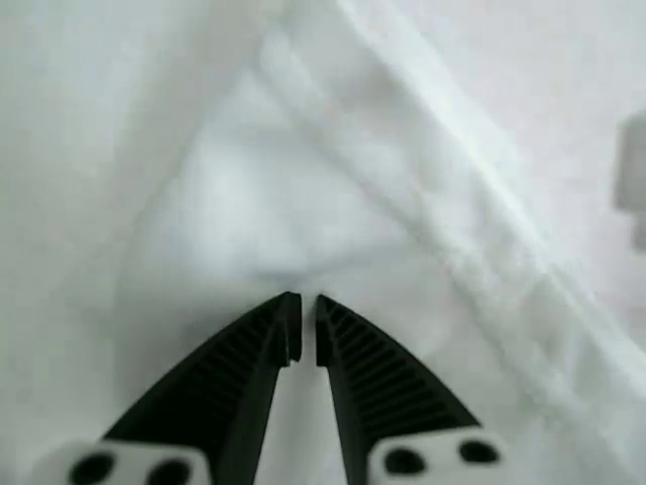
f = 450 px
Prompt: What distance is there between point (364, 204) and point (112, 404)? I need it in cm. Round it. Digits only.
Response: 11

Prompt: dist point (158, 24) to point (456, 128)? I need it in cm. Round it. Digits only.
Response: 8

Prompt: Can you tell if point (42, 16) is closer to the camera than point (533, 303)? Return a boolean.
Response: True

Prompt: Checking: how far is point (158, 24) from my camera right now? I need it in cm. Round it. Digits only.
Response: 12

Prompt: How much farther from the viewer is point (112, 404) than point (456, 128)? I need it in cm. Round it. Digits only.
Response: 3

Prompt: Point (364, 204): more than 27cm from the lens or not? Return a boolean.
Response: False

